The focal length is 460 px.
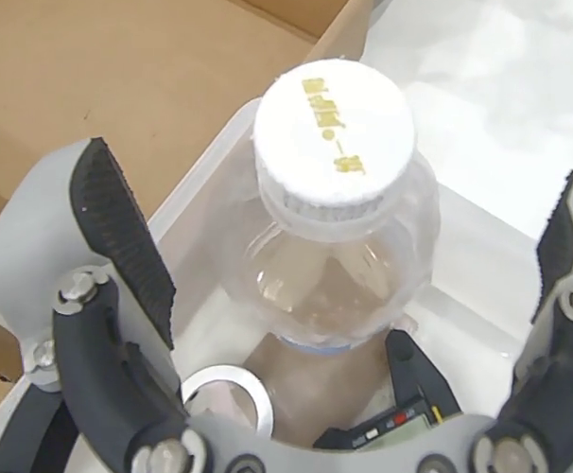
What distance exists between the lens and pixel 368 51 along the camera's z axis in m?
0.289

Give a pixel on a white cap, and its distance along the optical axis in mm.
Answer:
(335,144), 88 mm

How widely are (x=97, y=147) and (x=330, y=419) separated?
181 millimetres

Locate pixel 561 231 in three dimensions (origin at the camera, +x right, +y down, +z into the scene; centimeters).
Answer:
(6.4, 0.0, 9.8)

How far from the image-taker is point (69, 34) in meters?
0.302

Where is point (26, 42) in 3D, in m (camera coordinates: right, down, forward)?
(-0.171, -0.127, 0.301)

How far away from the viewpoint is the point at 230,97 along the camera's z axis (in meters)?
0.285

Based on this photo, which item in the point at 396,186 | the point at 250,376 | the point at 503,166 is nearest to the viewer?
the point at 396,186

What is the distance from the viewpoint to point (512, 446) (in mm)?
62

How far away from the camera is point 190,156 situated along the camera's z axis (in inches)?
10.90

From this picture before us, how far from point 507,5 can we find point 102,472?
1.234 ft

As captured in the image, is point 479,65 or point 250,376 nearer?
point 250,376

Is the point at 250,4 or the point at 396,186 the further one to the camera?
the point at 250,4

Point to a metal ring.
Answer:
(227, 397)

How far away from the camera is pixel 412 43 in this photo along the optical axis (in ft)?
0.950

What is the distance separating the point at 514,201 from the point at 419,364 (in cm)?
11.5

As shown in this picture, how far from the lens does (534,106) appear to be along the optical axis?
27.4cm

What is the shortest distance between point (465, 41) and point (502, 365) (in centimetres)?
21.2

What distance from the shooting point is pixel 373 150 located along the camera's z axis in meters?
0.087
